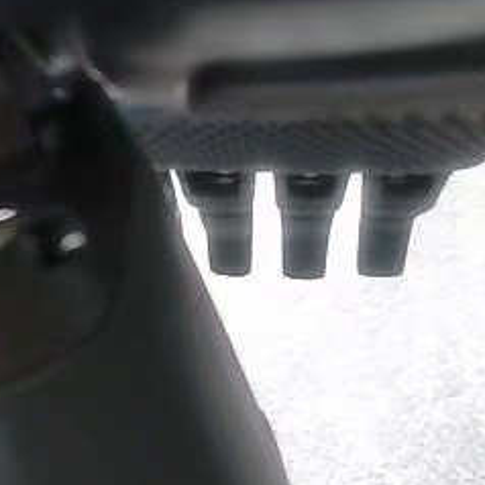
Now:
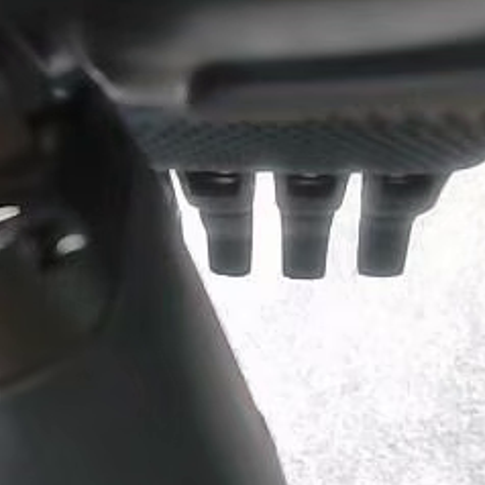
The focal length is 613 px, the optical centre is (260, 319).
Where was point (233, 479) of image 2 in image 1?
on the gripper
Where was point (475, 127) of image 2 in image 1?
on the gripper
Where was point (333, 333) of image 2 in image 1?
[424, 324]
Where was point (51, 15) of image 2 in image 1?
on the gripper
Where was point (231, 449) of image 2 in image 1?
on the gripper
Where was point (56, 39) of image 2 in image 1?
on the gripper
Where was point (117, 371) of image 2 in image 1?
on the gripper
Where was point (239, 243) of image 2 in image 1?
on the gripper
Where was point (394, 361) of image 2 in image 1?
out of view
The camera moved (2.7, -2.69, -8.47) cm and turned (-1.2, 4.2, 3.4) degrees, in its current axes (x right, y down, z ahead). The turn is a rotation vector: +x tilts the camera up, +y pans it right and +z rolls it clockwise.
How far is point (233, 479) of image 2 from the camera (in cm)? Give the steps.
In image 1: it moves with the camera, so can't triangulate
Estimated depth ≈ 7.1 cm
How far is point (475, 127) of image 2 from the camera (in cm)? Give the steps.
In image 1: it moves with the camera, so can't triangulate
Estimated depth ≈ 6.9 cm
